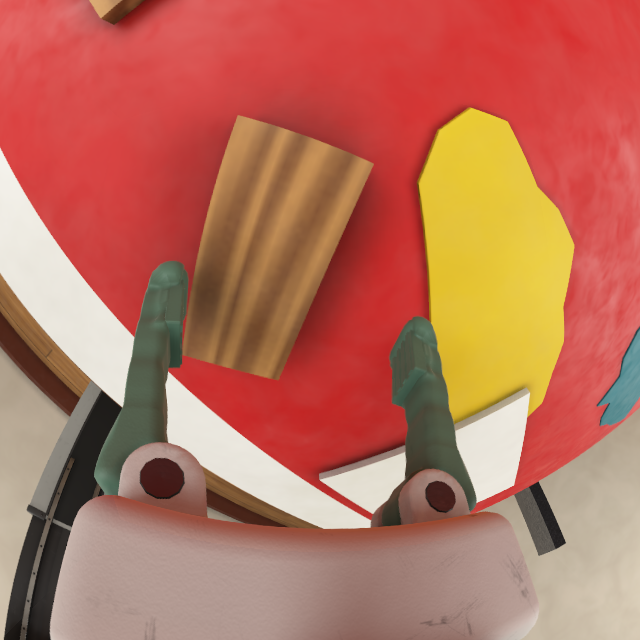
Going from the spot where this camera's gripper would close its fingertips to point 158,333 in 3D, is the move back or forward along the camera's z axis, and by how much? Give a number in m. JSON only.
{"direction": "back", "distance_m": 0.052}

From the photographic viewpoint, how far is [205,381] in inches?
8.65

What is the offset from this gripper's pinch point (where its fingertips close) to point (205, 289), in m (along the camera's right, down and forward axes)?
(-0.046, -0.013, 0.003)

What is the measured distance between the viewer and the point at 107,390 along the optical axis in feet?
0.726

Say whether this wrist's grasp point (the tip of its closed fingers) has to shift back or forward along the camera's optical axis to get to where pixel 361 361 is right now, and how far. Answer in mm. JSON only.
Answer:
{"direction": "forward", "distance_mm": 83}

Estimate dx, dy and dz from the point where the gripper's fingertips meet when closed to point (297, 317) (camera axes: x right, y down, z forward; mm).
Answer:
(-1, 1, 16)

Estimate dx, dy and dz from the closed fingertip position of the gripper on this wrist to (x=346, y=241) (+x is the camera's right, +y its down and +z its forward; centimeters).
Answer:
(2.6, -4.3, 3.1)

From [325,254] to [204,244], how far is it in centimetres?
5.6

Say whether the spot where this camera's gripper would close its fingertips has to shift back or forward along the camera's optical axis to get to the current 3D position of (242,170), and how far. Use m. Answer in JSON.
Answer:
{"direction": "back", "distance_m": 0.027}

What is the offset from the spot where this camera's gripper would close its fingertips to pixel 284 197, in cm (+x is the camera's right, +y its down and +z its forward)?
(-0.5, -4.9, -1.8)

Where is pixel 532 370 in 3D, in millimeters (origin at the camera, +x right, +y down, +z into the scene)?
(216, 51, 244)

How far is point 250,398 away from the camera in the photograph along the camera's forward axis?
0.765ft

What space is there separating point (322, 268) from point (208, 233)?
55 millimetres

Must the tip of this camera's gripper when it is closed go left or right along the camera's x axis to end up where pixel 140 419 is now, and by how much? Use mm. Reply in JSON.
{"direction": "left", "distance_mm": 31}

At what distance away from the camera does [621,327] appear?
236 mm

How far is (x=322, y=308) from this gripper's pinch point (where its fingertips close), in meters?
0.056

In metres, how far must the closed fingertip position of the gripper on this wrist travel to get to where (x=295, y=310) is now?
0.014

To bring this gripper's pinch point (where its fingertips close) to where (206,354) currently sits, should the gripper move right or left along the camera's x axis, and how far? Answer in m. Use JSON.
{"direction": "left", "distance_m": 0.055}

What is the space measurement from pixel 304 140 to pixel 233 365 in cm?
12.5

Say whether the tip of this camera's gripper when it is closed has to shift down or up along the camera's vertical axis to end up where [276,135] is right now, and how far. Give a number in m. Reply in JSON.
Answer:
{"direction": "up", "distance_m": 0.072}
